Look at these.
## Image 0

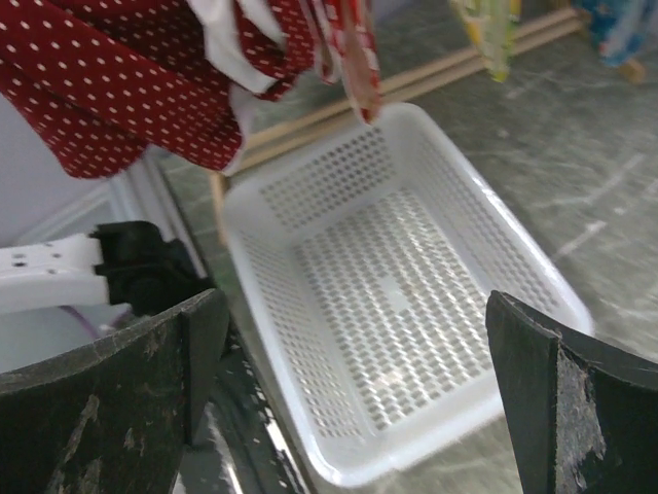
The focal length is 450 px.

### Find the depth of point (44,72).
12.4 inches

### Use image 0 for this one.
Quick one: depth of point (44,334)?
25.9 inches

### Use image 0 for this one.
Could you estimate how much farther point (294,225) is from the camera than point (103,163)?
7.2 inches

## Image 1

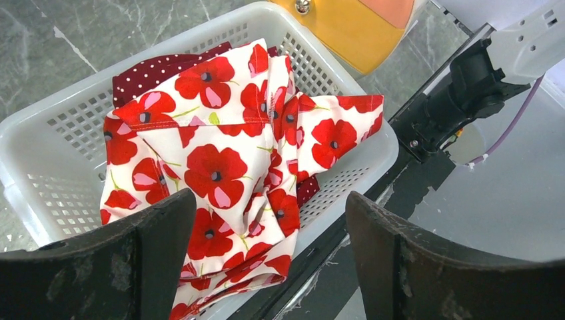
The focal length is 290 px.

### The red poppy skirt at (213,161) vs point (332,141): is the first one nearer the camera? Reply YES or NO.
YES

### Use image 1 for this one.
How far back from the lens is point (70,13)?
16.5 inches

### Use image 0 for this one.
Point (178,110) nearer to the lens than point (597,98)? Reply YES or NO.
YES

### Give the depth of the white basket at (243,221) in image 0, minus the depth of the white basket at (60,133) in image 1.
9.4 inches

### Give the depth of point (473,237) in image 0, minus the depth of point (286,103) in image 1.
5.8 inches

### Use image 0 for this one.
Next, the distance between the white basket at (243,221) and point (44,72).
9.9 inches

